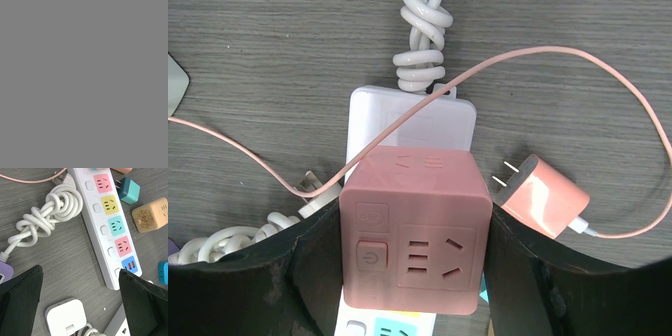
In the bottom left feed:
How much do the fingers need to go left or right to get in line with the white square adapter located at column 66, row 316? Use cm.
I'd say 2.5 cm to the left.
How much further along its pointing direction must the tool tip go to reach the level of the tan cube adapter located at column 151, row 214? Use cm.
Around 17.2 cm forward.
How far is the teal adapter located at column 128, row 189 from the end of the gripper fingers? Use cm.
The gap is 24.2 cm.
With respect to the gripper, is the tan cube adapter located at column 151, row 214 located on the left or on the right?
Going by the photo, right.
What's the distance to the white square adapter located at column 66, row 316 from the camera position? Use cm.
I'd say 25.1 cm.
